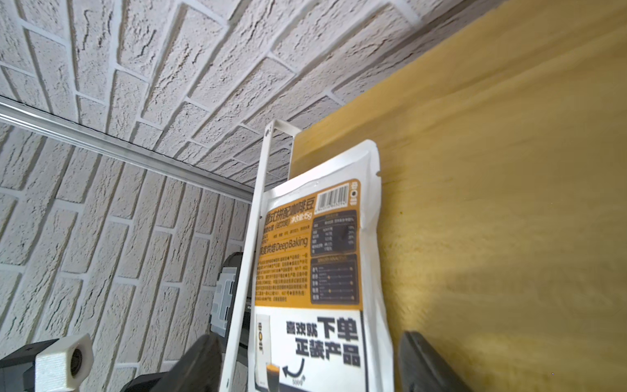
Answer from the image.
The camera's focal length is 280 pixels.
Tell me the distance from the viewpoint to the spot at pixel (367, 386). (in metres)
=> 0.103 metres
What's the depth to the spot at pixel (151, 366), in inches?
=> 24.2 inches
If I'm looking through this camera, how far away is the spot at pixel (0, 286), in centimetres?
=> 49.2 centimetres
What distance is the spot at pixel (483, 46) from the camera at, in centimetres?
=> 11.4 centimetres
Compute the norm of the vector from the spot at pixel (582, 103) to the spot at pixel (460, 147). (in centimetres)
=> 3.5 centimetres
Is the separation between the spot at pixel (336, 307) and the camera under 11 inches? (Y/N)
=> Y
